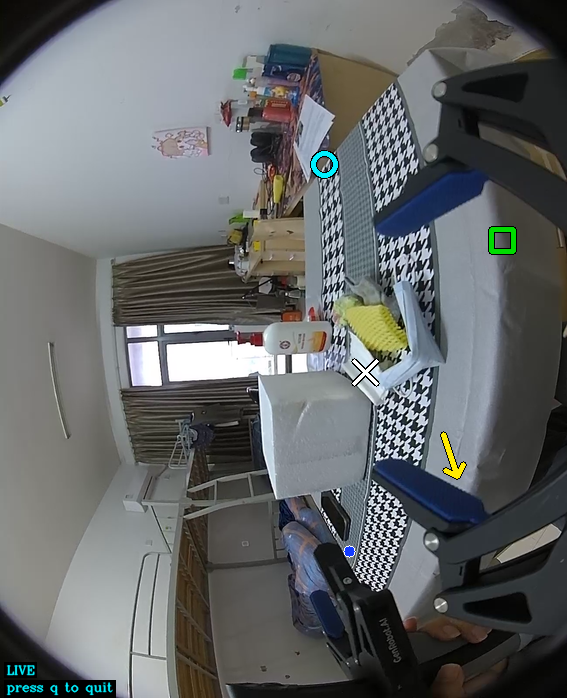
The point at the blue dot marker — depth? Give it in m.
I'd estimate 0.481 m.
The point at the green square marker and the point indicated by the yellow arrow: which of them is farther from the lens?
The point indicated by the yellow arrow, by depth.
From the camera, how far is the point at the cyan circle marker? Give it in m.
It's 0.584 m away.
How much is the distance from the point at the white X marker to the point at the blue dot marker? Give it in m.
It's about 0.447 m.
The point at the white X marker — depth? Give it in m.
The camera is 0.390 m from the point at the white X marker.
